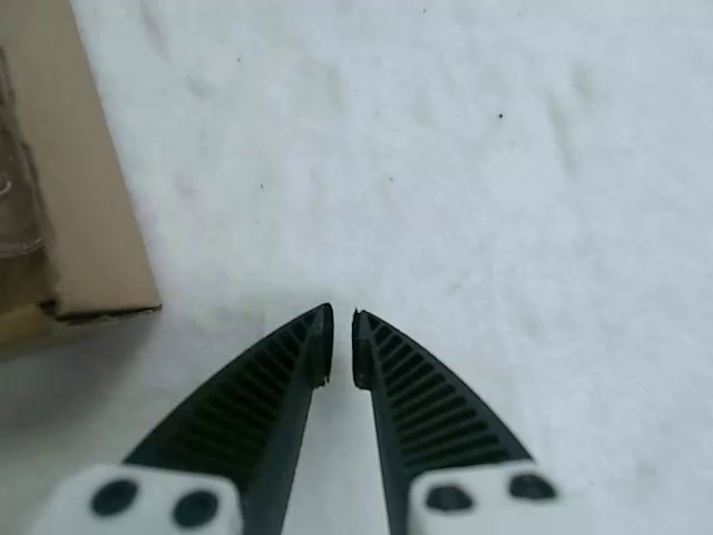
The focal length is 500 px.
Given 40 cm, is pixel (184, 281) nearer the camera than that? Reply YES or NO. YES
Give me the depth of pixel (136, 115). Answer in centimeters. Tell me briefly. Estimated at 17.3 cm.
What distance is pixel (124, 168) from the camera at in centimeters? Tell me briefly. Maybe 17.0 cm.
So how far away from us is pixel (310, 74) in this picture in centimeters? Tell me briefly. Roughly 17.6 cm.
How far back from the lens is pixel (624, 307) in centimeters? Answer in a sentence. Its depth is about 17.3 cm.
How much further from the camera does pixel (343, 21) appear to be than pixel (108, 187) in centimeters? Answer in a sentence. The gap is 2.4 cm.
